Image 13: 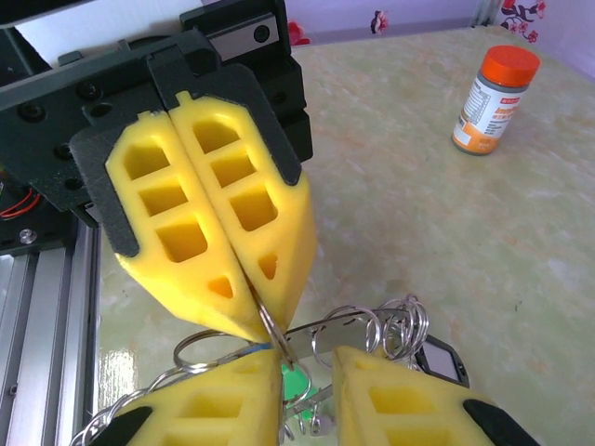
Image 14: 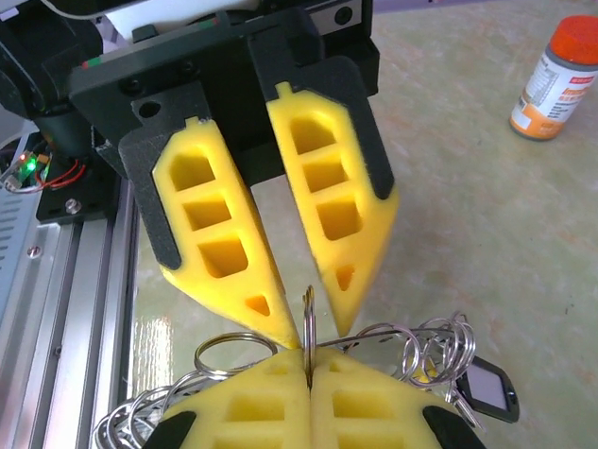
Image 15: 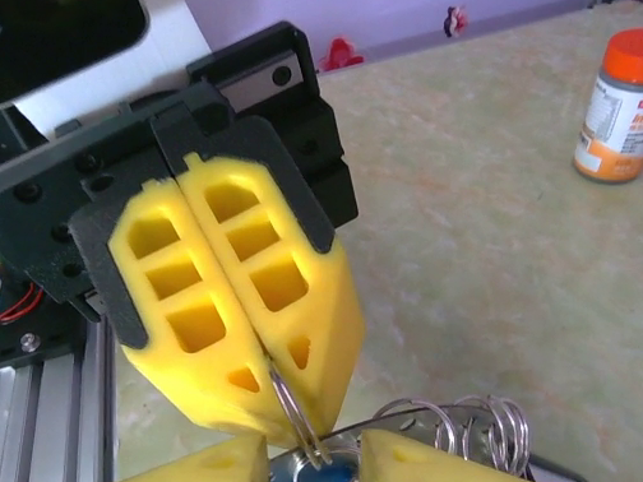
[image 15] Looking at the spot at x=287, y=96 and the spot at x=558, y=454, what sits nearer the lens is the spot at x=287, y=96.
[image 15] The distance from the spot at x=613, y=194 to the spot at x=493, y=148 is 111 mm.
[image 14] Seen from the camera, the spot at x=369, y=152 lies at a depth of 95 mm.
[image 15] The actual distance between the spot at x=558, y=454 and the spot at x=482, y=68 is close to 463 mm.
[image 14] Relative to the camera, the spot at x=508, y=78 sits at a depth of 463 mm.
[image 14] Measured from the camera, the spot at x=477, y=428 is 235 mm away.
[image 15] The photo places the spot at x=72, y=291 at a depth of 147 mm.
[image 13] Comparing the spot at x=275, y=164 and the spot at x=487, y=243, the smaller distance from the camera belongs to the spot at x=275, y=164.
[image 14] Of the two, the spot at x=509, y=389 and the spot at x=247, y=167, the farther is the spot at x=509, y=389.
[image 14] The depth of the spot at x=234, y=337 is 261 mm.
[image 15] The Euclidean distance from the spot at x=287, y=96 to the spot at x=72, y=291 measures 88 mm.
